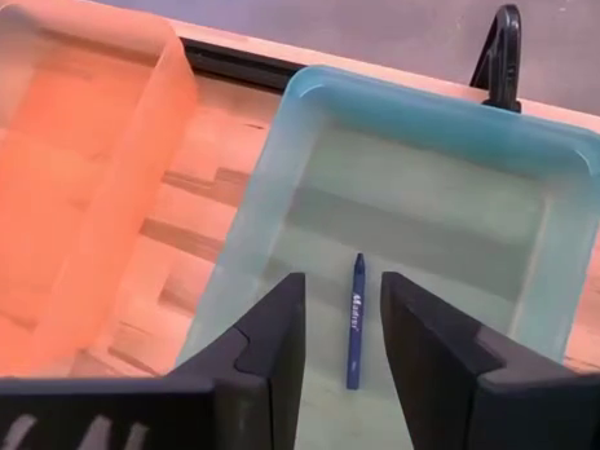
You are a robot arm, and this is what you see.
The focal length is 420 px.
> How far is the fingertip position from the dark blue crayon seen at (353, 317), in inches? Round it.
The fingertips are 7 inches from the dark blue crayon seen at (353, 317).
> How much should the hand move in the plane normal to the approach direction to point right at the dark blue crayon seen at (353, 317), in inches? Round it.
To line the gripper up with the dark blue crayon seen at (353, 317) in its own frame, it should move 1 inch right and 4 inches down.
